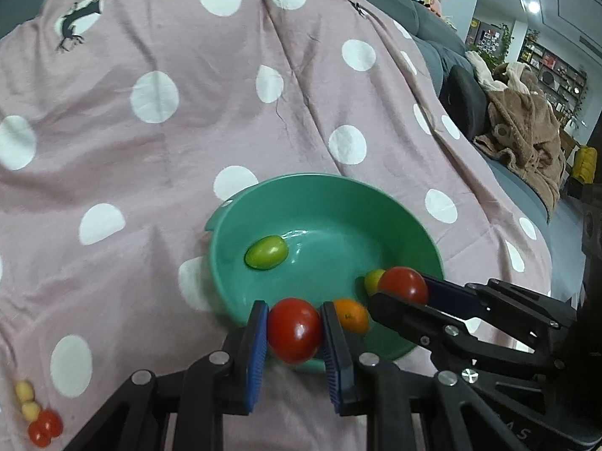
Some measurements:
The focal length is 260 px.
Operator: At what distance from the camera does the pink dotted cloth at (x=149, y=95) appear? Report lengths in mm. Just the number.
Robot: 248
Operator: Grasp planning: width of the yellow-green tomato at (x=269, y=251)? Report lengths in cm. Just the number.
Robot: 3.2
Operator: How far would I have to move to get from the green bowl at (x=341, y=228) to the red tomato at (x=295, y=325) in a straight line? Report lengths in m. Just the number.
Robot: 0.223
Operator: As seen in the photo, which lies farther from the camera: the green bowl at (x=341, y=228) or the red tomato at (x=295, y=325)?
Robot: green bowl
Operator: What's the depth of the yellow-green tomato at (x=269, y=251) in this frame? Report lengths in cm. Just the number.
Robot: 26.6
